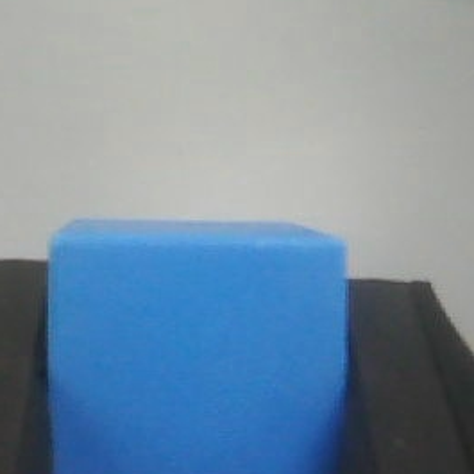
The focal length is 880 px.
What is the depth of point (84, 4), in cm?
155.2
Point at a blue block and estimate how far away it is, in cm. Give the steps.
Location: (195, 335)
Endpoints: (49, 380), (344, 380)
Span in the image = 344 - 49 = 295 px
Real span ~ 3.8 cm
Depth = focal length * real span / span in the image = 880 * 3.8 / 295 = 11.3 cm
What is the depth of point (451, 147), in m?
1.35
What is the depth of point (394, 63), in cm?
145.8
